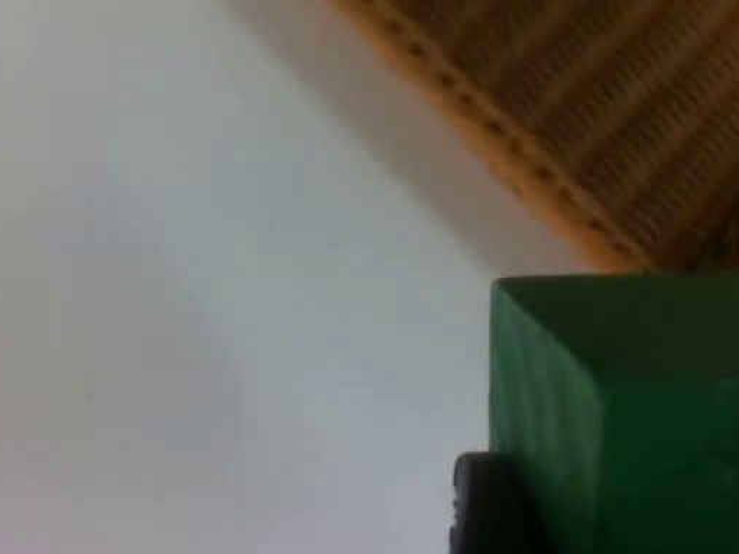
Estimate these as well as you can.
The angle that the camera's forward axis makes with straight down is 13 deg.
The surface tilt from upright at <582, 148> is 90 deg.
